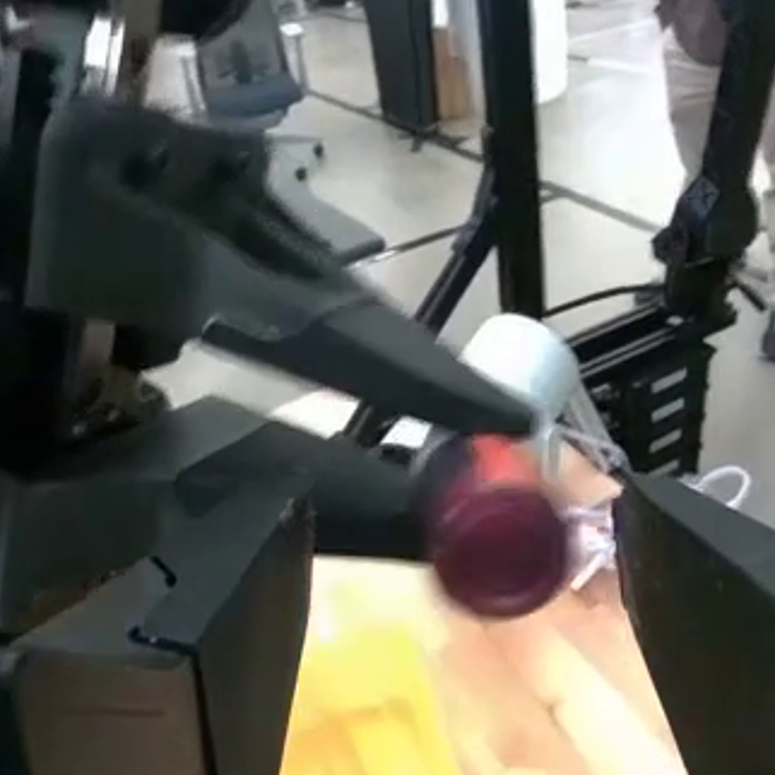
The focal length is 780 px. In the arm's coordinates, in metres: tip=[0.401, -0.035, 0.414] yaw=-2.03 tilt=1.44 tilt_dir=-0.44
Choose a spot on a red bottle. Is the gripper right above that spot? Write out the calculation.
Red bottle: pixel (494, 530)
Where the gripper would land: (473, 497)
Gap right in the image ≈ 0.003 m
Gap up in the image ≈ -0.012 m
Image right, in the arm's axes = (cos(yaw), sin(yaw)) = (cos(-2.03), sin(-2.03)) = (-0.443, -0.896)
Image up, in the arm's axes = (-sin(yaw), cos(yaw)) = (0.896, -0.443)
Move = gap right × image right + gap up × image up = 0.003 × (-0.443, -0.896) + (-0.012) × (0.896, -0.443) = (-0.012, 0.003) m
New position = tip + move = (0.401, -0.035) + (-0.012, 0.003) = (0.389, -0.032) m
Distance to move = √((-0.012)² + 0.003²) = 0.012 m
Lined up (within 0.02 m)? 0.012 < 0.02, so yes
